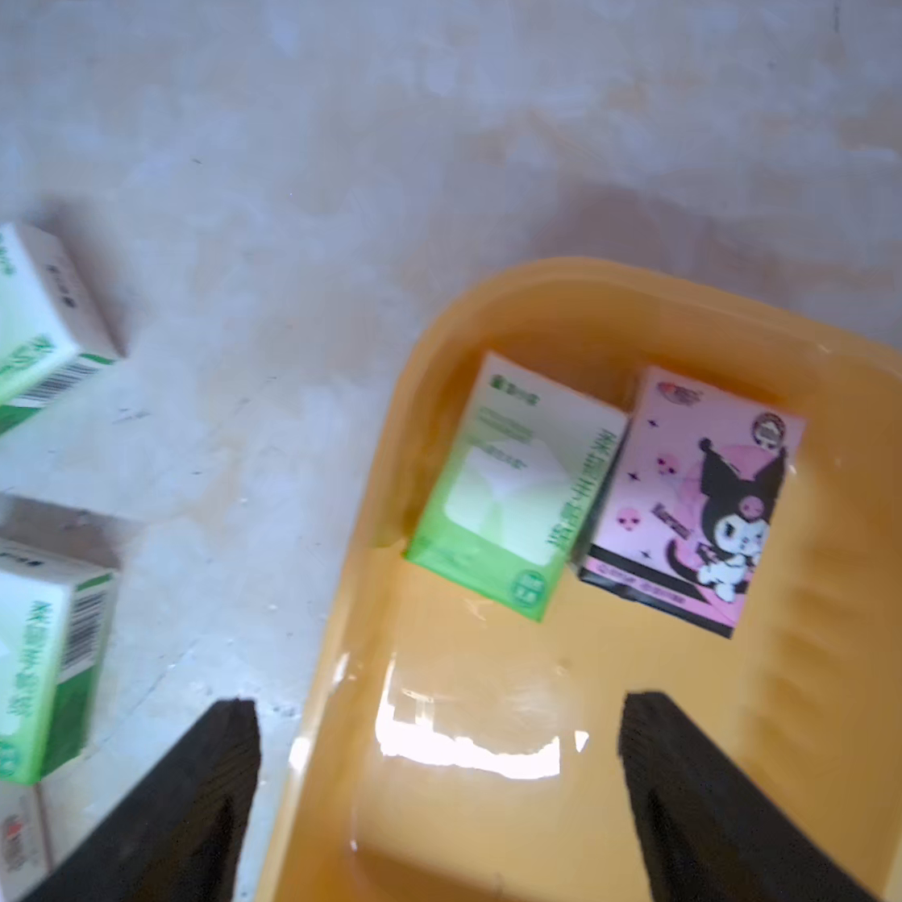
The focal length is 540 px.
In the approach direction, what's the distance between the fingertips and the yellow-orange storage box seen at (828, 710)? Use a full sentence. The forward offset of the yellow-orange storage box seen at (828, 710) from the gripper's fingertips along the gripper's axis is 0.060 m.
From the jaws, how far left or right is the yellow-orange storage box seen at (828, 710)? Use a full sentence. Compared with the fingertips, the yellow-orange storage box seen at (828, 710) sits off to the side by 0.131 m right.
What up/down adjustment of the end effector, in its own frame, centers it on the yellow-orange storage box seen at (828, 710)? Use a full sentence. The up/down offset of the yellow-orange storage box seen at (828, 710) from the tool axis, in the gripper frame, is 0.068 m down.
